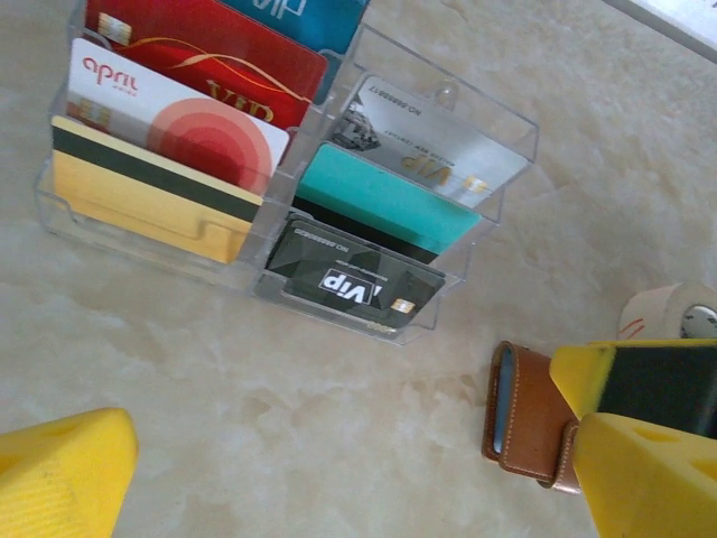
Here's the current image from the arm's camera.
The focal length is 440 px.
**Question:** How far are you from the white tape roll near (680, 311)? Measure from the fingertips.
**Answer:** 13.6 in

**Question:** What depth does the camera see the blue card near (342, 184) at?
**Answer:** 8.1 in

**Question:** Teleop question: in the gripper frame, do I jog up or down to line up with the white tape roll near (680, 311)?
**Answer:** down

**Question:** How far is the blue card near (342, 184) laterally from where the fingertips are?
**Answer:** 0.2 in left

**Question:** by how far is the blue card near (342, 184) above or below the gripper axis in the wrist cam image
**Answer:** 0.7 in up

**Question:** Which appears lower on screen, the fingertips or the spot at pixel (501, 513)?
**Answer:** the spot at pixel (501, 513)

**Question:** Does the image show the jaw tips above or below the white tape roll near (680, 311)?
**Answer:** below

